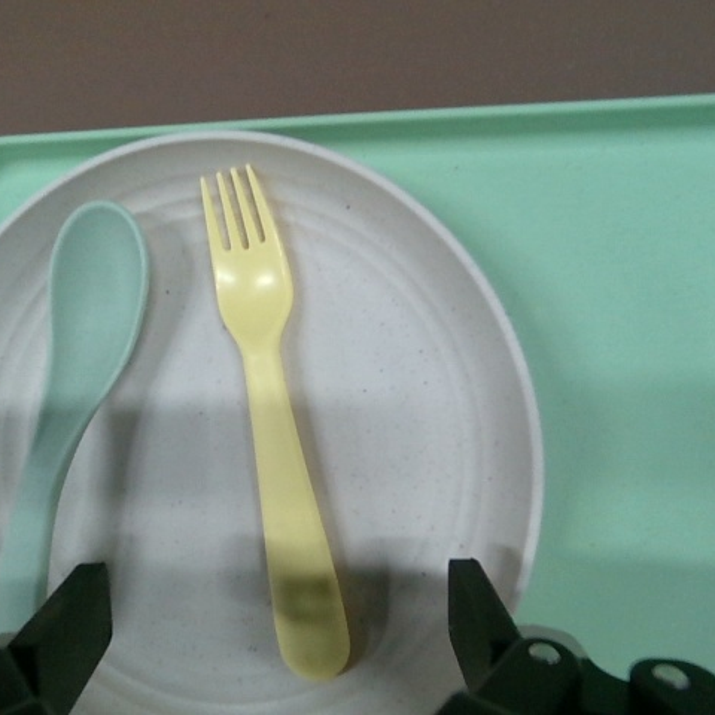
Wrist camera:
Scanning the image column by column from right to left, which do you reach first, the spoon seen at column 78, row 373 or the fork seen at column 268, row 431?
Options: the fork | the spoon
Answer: the fork
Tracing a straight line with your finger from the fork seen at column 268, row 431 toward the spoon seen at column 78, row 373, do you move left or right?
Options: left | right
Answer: left
